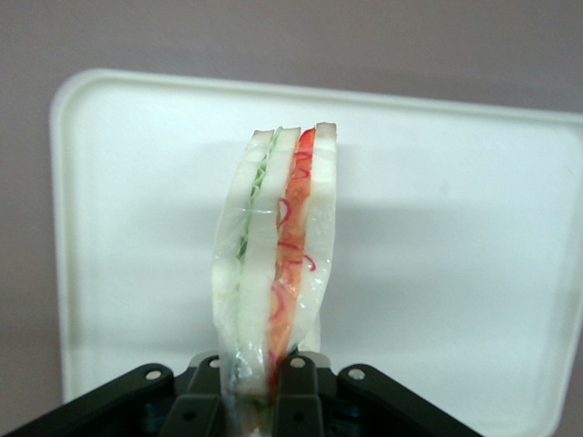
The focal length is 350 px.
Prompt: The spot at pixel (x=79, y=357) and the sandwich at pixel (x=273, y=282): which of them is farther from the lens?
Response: The spot at pixel (x=79, y=357)

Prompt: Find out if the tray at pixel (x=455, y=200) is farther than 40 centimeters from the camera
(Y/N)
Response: N

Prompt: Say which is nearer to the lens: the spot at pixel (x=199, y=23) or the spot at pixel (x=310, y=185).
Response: The spot at pixel (x=310, y=185)

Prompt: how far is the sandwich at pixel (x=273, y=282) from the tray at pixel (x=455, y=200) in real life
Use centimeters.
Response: 18.9 centimeters

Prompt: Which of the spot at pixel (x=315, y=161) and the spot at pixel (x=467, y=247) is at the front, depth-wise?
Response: The spot at pixel (x=315, y=161)

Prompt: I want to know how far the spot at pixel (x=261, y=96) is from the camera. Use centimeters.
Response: 23.2 centimeters

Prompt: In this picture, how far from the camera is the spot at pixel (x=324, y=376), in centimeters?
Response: 11.4 centimeters

